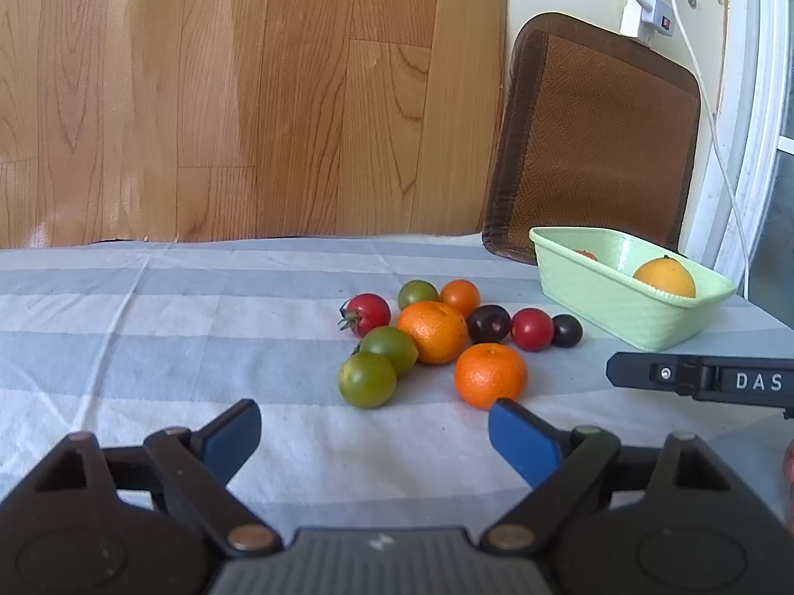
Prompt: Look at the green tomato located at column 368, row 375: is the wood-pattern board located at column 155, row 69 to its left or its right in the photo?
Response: left

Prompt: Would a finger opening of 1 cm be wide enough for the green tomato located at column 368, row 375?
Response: nope

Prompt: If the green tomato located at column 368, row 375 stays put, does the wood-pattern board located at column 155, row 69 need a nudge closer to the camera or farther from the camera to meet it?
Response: closer

